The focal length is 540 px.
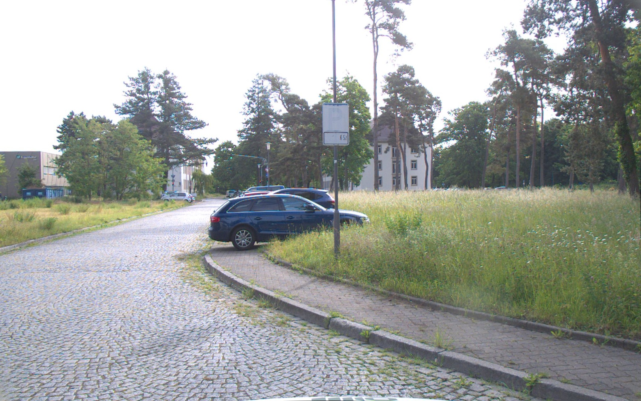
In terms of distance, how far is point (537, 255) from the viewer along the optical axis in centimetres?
734

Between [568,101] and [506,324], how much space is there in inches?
1058

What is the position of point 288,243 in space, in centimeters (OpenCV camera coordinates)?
(-89, 105, 1291)

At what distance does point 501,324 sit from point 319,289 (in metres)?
3.10

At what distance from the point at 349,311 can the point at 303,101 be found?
6771 cm

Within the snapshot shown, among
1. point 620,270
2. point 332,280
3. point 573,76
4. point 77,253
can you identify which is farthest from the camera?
point 573,76

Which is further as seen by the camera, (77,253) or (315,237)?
(77,253)

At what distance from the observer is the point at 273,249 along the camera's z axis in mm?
13021

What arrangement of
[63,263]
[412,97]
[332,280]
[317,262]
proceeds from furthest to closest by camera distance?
[412,97], [63,263], [317,262], [332,280]

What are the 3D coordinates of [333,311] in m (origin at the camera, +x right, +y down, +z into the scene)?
(0.10, 1.38, 6.84)

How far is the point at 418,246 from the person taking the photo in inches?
339

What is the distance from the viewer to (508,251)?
306 inches

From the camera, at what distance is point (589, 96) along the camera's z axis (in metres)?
29.0

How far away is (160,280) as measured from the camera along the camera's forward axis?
963 cm

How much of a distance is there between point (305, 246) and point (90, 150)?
60793 mm

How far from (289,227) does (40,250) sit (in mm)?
7375

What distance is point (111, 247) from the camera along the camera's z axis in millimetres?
15953

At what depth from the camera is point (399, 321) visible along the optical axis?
6362 mm

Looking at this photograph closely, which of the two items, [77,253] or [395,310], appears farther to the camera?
[77,253]

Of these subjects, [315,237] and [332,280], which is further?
[315,237]

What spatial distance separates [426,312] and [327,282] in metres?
2.43

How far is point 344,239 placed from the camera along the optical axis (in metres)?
10.8

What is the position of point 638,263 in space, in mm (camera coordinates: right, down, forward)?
(4058, 815, 7001)
